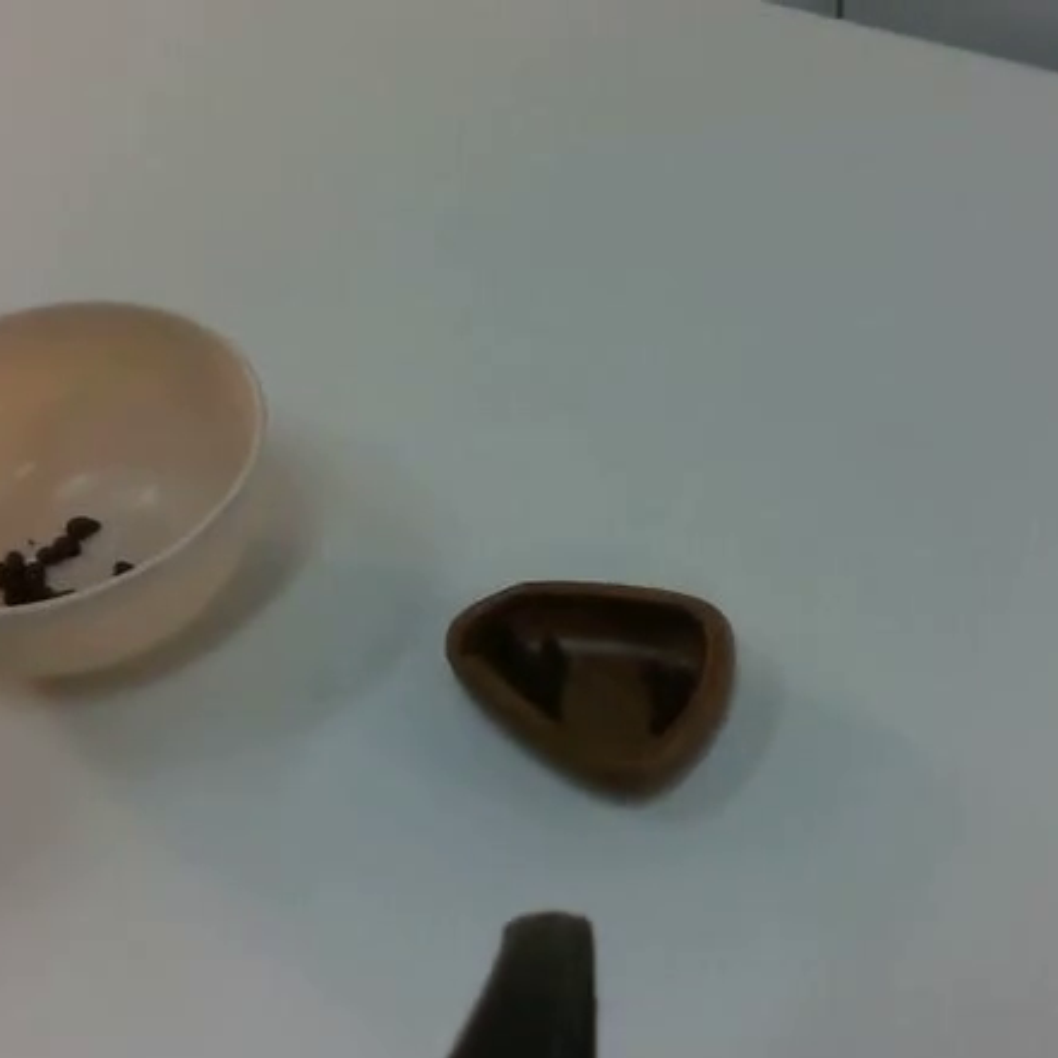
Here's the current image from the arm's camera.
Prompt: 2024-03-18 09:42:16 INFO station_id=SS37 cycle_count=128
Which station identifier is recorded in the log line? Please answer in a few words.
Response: Station SS37

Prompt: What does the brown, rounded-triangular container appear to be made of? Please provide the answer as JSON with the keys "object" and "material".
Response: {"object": "brown rounded-triangular container", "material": "apparently wood"}

Prompt: The cup located at column 598, row 752 — how wide is it in reality?
Response: Approximately 3.5in

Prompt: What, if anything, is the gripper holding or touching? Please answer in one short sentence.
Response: The gripper does not appear to be holding or touching anything.

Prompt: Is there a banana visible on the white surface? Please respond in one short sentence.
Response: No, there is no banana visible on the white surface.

